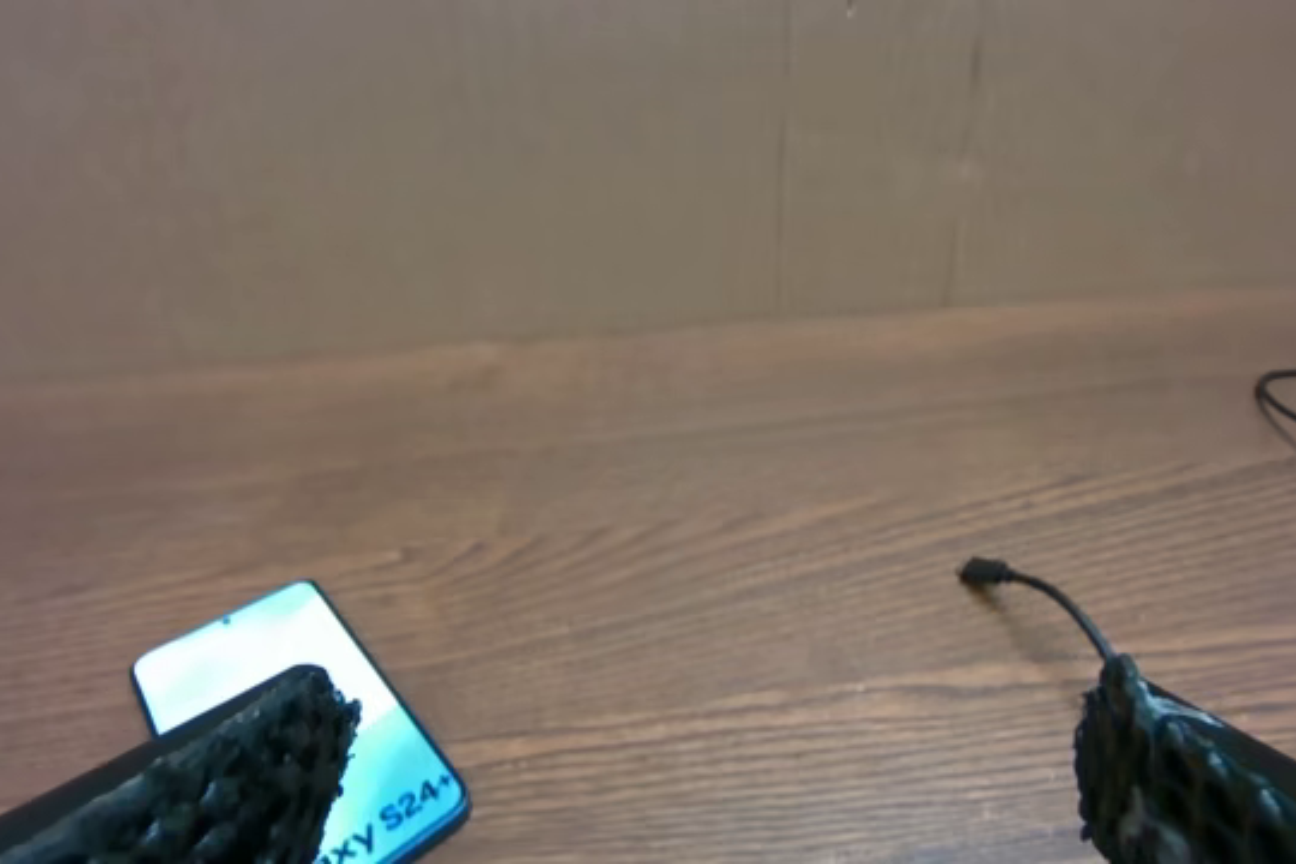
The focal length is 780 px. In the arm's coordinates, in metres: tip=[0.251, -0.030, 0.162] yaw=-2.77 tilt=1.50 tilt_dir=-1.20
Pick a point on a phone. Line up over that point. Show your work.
Phone: pixel (404, 802)
Spot straight below the gripper: below the image
Offset right in the image ≈ -0.106 m
Offset up in the image ≈ 0.096 m
Image right, in the arm's axes = (cos(yaw), sin(yaw)) = (cos(-2.77), sin(-2.77)) = (-0.932, -0.363)
Image up, in the arm's axes = (-sin(yaw), cos(yaw)) = (0.363, -0.932)
Move = offset right * image right + offset up * image up = -0.106 * (-0.932, -0.363) + 0.096 * (0.363, -0.932) = (0.134, -0.051) m
Goal = tip + move = (0.251, -0.030) + (0.134, -0.051) = (0.385, -0.081) m
Distance to move = sqrt(0.134^2 + (-0.051)^2) = 0.143 m
Lined up already (within 0.02 m)? 0.143 >= 0.02, so no
